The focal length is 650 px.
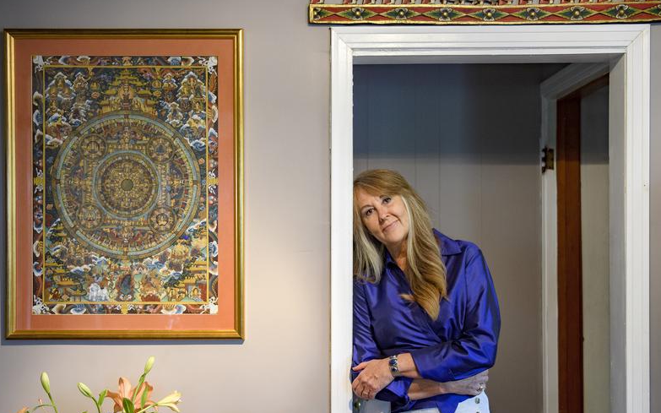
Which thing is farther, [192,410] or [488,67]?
[488,67]

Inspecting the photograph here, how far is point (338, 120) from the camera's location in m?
1.91

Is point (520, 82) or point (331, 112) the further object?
point (520, 82)

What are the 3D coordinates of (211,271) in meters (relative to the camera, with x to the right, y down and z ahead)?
(-0.35, 0.19, 1.92)

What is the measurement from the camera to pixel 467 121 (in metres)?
2.89

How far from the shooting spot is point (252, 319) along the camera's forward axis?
1.94 meters

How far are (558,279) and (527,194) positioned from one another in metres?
0.39

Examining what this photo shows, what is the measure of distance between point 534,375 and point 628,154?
1.32 m

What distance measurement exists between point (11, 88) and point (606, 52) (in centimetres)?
177

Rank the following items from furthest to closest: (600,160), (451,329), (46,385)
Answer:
(600,160) > (451,329) > (46,385)

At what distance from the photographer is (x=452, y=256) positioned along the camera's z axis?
6.93 ft

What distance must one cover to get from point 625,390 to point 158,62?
5.55ft

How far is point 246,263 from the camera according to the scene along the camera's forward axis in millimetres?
1940

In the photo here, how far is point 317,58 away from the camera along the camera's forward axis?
1.94 metres

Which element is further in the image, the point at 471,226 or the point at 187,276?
the point at 471,226

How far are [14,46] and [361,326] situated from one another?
1.35 metres

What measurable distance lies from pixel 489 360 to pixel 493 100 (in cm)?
134

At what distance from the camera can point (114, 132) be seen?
1.95m

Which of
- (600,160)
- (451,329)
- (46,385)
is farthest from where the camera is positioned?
(600,160)

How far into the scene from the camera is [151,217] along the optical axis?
194 centimetres

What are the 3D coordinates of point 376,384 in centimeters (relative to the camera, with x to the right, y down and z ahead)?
(14, 53, 191)

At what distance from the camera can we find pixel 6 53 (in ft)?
6.36

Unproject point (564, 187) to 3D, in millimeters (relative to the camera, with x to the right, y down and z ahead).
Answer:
(1014, -80, 2795)
